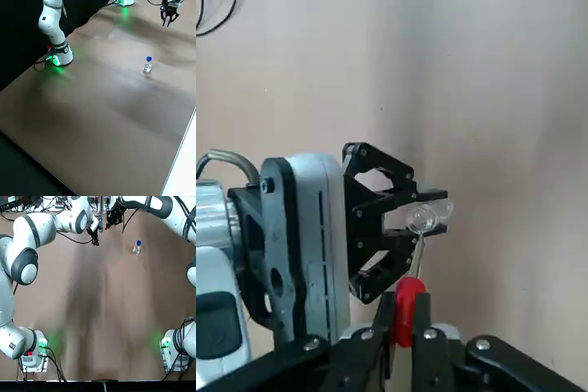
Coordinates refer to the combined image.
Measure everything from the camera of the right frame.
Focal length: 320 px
Q: I need the distance from the fingertips to the vial at (422, 217).
A. 55.7 cm
B. 112.5 cm
C. 27.6 cm
D. 13.7 cm
A: D
